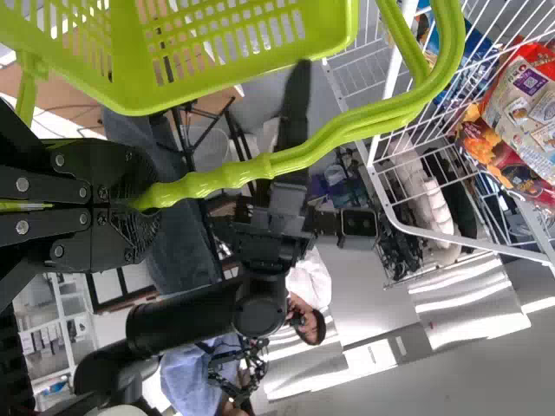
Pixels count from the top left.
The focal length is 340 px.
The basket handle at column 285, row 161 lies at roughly 17 cm from the camera.
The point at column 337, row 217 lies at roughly 40 cm from the camera.
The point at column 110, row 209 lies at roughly 15 cm from the camera.
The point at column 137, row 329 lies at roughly 50 cm from the camera.
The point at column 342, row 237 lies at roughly 39 cm from the camera.
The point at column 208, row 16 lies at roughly 31 cm from the camera.
